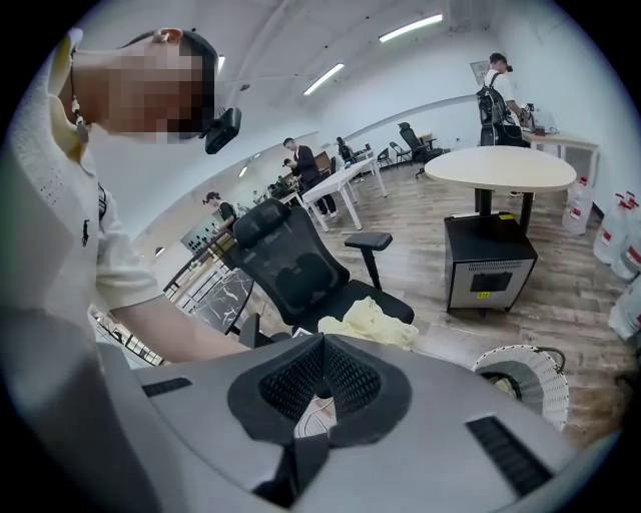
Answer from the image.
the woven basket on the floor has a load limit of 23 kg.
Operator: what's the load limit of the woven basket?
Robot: the woven basket's load limit is 23 kg.
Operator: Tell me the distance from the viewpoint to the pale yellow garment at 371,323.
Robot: 20.6 in
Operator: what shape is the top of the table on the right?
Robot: round, like a flat disc
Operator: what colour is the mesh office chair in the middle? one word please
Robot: black
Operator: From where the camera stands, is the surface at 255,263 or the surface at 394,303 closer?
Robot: The surface at 394,303
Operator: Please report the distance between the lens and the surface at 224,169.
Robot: 123.7 in
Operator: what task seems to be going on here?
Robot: someone seems to be handling a crumpled cloth by an office chair, maybe to pick it up or fold it.
